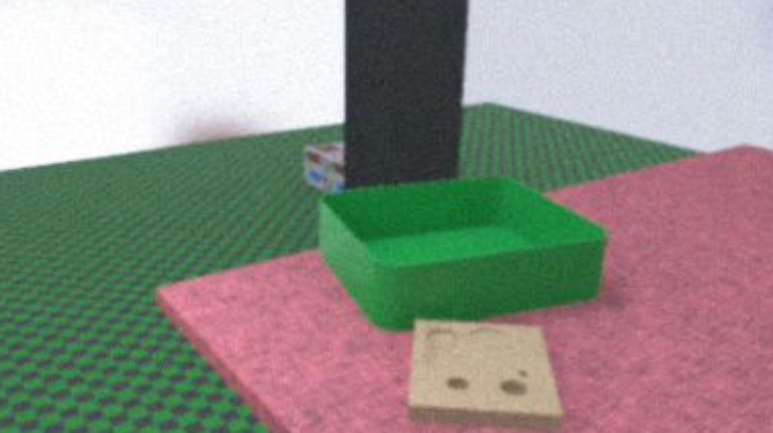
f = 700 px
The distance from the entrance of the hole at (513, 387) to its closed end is 0.5 inches.
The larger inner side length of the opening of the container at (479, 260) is 12.8 inches.
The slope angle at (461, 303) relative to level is 90 degrees.
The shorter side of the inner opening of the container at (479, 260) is 11.2 inches.
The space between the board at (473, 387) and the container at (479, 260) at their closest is 0.3 inches.
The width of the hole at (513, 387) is 1.1 inches.
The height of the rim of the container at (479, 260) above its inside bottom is 3.4 inches.
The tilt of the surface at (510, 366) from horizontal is 1 degree.
